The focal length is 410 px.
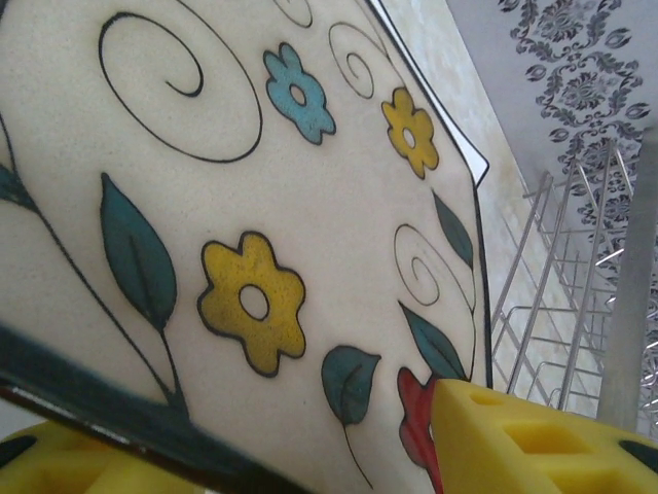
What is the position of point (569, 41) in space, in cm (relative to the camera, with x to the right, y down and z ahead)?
(18.7, -15.8, 30.3)

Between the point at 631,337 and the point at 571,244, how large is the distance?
26.1 cm

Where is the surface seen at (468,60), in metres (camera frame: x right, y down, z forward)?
(0.124, -0.161, 0.341)

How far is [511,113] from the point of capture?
35.9cm

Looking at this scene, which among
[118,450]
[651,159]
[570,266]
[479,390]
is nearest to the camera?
[118,450]

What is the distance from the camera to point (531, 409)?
75mm

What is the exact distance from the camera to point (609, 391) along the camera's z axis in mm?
170

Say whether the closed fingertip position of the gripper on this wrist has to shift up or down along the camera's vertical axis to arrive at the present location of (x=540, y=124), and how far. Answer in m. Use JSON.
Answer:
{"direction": "up", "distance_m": 0.145}

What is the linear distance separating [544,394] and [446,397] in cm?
35.3

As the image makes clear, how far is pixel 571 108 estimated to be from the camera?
33.3 cm

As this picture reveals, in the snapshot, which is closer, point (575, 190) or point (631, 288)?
point (631, 288)

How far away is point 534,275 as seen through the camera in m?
0.38

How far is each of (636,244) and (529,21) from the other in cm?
19.2

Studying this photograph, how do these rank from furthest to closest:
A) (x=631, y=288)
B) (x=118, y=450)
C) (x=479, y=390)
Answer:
(x=631, y=288)
(x=479, y=390)
(x=118, y=450)

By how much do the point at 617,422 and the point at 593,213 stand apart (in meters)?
0.28

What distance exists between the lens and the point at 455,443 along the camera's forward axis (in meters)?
0.08

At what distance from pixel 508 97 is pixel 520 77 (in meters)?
0.02

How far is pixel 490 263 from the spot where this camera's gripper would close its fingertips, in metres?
0.27

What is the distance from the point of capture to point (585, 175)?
1.177 ft

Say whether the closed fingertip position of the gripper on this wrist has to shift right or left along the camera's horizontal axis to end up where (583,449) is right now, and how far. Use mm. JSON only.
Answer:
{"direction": "right", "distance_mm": 41}

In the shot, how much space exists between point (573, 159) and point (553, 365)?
0.651 ft

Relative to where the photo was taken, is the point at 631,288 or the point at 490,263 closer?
the point at 631,288

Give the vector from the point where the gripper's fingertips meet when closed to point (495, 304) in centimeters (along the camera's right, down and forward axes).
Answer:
(14.0, 0.9, 23.5)

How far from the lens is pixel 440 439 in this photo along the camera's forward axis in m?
0.09

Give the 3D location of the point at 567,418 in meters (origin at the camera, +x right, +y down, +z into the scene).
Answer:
(0.044, 0.030, 0.071)

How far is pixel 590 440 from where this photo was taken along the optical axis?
6.4 cm
